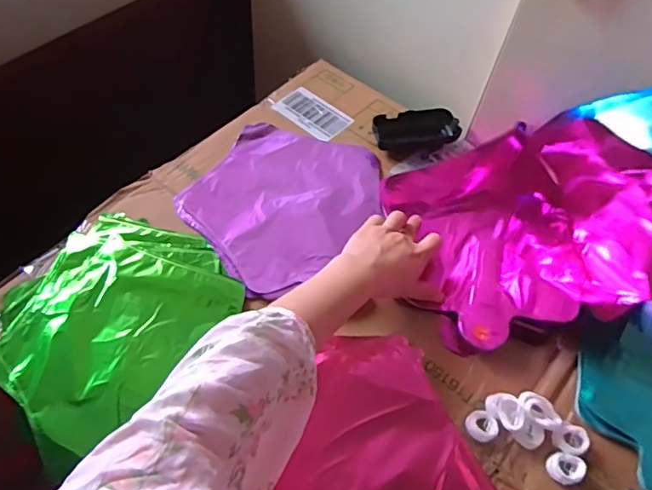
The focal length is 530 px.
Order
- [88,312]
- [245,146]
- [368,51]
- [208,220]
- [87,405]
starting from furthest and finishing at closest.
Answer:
[368,51] → [245,146] → [208,220] → [88,312] → [87,405]

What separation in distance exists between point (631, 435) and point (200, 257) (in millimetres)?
445

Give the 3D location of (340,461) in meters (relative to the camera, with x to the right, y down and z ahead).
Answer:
(0.011, 0.188, 0.475)

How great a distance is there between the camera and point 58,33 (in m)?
0.879

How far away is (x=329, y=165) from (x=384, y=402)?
11.75 inches

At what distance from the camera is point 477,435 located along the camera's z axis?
505 millimetres

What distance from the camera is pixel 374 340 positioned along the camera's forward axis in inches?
21.77

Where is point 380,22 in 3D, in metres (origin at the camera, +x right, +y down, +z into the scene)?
(0.092, -0.379, 0.898)

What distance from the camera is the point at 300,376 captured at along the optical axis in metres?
0.404

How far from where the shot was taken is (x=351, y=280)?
18.70 inches

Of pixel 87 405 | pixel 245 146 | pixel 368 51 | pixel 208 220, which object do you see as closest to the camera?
pixel 87 405

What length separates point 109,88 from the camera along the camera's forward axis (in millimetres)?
1075

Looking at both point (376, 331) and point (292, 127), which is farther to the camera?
point (292, 127)

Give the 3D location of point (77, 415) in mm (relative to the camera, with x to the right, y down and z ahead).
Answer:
(-230, 157, 476)

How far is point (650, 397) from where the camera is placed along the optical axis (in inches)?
21.11

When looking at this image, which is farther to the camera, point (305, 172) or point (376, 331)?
point (305, 172)

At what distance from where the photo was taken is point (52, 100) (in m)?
1.002

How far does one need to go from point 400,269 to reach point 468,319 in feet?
0.304

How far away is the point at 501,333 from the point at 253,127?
391mm

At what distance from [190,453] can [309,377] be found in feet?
0.372

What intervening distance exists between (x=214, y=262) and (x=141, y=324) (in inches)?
3.96

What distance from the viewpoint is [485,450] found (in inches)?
19.89

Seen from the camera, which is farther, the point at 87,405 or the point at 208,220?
the point at 208,220
